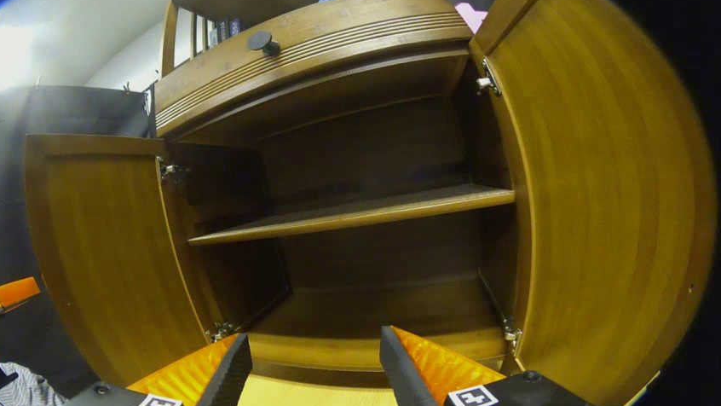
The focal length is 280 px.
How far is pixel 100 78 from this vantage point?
973 millimetres

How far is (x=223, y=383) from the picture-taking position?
0.078 m

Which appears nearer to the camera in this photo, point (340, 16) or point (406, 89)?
point (340, 16)

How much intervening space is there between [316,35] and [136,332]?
589mm

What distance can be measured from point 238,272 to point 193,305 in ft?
0.520

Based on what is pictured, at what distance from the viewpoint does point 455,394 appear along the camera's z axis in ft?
0.220

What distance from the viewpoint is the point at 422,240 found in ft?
2.270

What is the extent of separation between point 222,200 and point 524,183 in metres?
0.557

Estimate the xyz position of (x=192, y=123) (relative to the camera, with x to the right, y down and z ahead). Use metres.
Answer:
(-0.282, -0.164, 0.385)

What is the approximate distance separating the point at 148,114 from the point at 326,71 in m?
1.303

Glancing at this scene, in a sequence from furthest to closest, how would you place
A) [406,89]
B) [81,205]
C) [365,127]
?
[365,127] > [406,89] > [81,205]

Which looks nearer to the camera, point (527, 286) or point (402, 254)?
point (527, 286)

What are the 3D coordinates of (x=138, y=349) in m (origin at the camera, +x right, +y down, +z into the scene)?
(-0.338, 0.265, 0.259)

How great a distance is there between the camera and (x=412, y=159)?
639 mm

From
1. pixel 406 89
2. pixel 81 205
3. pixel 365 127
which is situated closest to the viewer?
pixel 81 205

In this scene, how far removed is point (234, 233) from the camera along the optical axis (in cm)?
41.0

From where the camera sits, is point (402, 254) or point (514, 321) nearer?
point (514, 321)

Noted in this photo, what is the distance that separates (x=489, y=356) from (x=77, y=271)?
2.129 feet

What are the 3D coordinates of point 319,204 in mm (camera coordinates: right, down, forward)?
(-105, 4, 686)

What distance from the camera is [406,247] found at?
0.702m

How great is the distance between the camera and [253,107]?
0.377 metres

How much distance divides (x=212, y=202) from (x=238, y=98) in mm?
269

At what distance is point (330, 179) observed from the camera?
2.214ft
